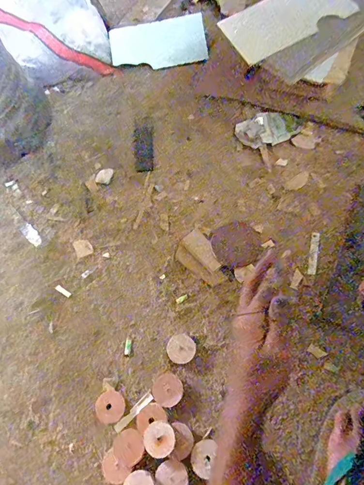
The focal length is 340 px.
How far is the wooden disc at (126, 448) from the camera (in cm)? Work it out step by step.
Opposite edges: (116, 458), (142, 436)
Real size: about 5.6 cm
Apparent size = sqrt((142 - 116)^2 + (458 - 436)^2) = 34 px
Depth = focal length * real size / apparent size = 340 * 5.6 / 34 = 56.0 cm
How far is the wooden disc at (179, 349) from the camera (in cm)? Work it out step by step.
Opposite edges: (181, 333), (181, 364)
Real size: about 5.8 cm
Apparent size = 364 - 333 = 31 px
Depth = focal length * real size / apparent size = 340 * 5.8 / 31 = 63.6 cm
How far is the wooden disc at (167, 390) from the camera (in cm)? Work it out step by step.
Opposite edges: (167, 372), (167, 408)
Real size: about 6.3 cm
Apparent size = 408 - 372 = 36 px
Depth = focal length * real size / apparent size = 340 * 6.3 / 36 = 59.5 cm
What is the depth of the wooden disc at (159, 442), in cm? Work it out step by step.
Opposite edges: (159, 420), (159, 459)
Real size: about 6.4 cm
Apparent size = 459 - 420 = 39 px
Depth = focal length * real size / apparent size = 340 * 6.4 / 39 = 55.8 cm
